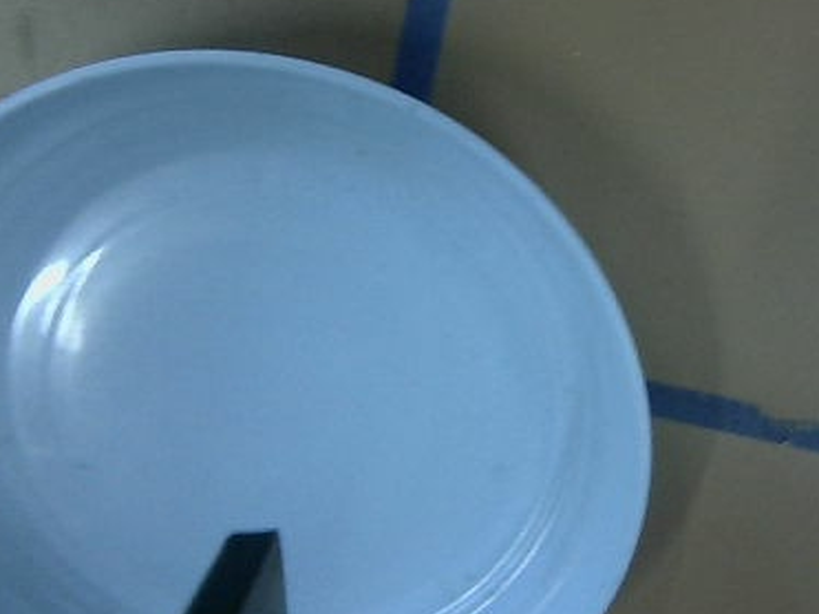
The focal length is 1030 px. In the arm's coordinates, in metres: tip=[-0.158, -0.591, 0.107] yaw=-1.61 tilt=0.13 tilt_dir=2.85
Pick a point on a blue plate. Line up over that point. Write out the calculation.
Blue plate: pixel (188, 299)
Going straight down, the gripper lands at: (575, 321)
Offset right in the picture: about -0.098 m
Offset up in the picture: about 0.005 m
Picture right, in the arm's axes = (cos(yaw), sin(yaw)) = (cos(-1.61), sin(-1.61)) = (-0.039, -0.999)
Picture up, in the arm's axes = (-sin(yaw), cos(yaw)) = (0.999, -0.039)
Move = offset right * picture right + offset up * picture up = -0.098 * (-0.039, -0.999) + 0.005 * (0.999, -0.039) = (0.009, 0.098) m
New position = tip + move = (-0.158, -0.591) + (0.009, 0.098) = (-0.149, -0.493) m
Distance to move = sqrt(0.009^2 + 0.098^2) = 0.098 m
Lined up before moving (within 0.02 m)? 0.098 >= 0.02, so no
